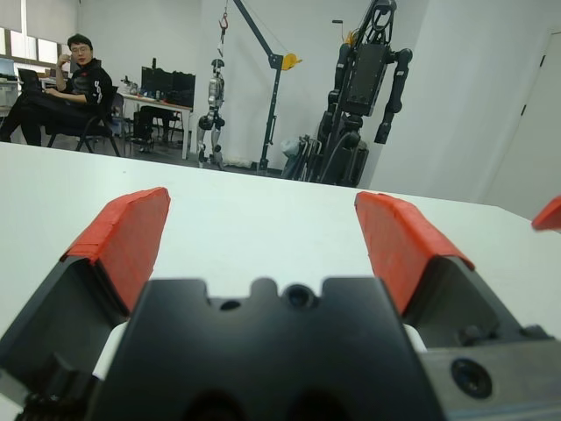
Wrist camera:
distance between the seated person located at (60, 91) and the spot at (299, 175) (m): 2.2
the spot at (299, 175) observed depth (m): 2.5
the spot at (394, 249)/the spot at (93, 81) closer to camera: spot at (394, 249)
